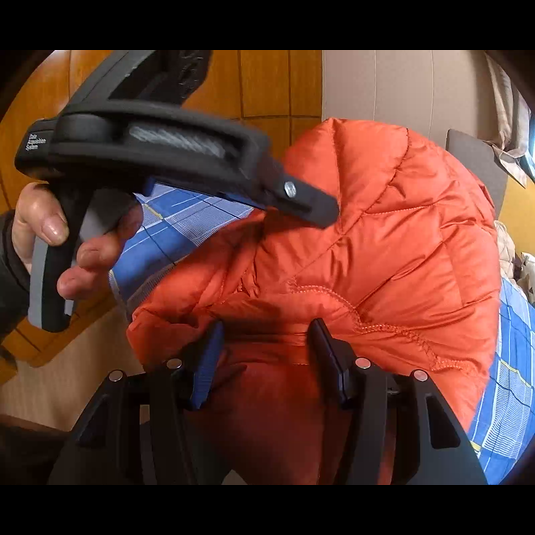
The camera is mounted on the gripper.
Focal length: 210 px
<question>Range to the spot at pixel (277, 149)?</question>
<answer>1108 mm.</answer>
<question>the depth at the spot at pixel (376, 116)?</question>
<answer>925 mm.</answer>
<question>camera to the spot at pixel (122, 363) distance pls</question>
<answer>773 mm.</answer>
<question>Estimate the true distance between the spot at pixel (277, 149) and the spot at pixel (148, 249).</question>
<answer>1110 mm.</answer>
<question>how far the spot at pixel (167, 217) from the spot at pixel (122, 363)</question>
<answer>851 mm.</answer>
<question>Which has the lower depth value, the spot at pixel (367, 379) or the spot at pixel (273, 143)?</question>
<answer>The spot at pixel (367, 379).</answer>
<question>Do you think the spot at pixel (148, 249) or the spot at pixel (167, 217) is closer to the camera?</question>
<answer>The spot at pixel (148, 249).</answer>
